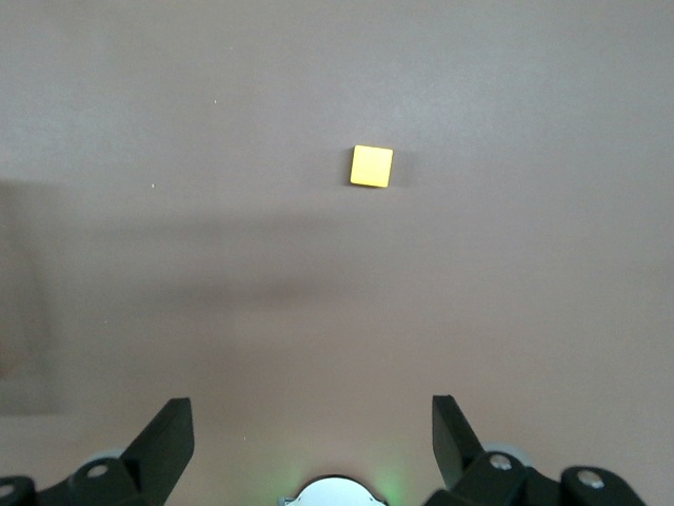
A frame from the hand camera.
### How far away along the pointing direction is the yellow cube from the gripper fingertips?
40 cm

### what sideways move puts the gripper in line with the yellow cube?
right by 6 cm

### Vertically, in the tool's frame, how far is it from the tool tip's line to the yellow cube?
up by 13 cm

